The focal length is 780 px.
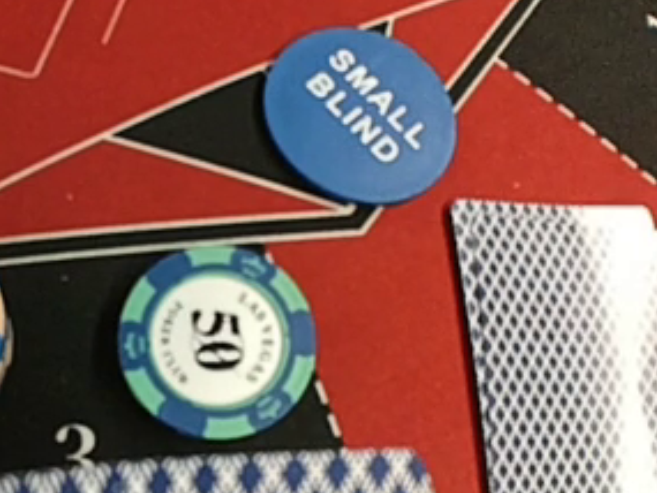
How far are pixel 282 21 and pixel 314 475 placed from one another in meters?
0.155

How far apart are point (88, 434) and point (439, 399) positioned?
7.7cm

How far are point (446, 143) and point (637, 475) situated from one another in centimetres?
9.3

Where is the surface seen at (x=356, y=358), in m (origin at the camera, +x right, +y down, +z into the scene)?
(0.006, 0.024, 0.169)

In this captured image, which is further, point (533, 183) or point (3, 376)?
point (533, 183)

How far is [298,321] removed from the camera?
0.517 feet

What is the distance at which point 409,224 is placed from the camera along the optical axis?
183 mm

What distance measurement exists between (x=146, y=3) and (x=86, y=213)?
59 millimetres

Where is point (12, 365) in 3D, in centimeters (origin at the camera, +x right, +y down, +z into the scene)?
(-6.5, 2.4, 14.9)

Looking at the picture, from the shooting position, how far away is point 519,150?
19.9 cm

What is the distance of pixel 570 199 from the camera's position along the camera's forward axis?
19.9cm

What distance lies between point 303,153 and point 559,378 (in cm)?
8.0

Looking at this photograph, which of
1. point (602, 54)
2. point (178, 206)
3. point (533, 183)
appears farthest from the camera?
point (602, 54)

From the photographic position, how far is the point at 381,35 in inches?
7.72

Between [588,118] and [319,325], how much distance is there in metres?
0.102

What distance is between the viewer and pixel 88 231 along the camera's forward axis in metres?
0.163

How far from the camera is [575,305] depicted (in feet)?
0.610

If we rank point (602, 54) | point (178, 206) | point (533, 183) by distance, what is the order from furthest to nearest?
1. point (602, 54)
2. point (533, 183)
3. point (178, 206)

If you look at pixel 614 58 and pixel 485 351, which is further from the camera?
pixel 614 58

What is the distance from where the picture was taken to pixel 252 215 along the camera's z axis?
0.174 m

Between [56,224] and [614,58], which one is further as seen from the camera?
[614,58]

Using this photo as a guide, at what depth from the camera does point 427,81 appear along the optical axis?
0.195m

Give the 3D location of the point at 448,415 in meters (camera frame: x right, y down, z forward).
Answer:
(0.027, 0.037, 0.170)
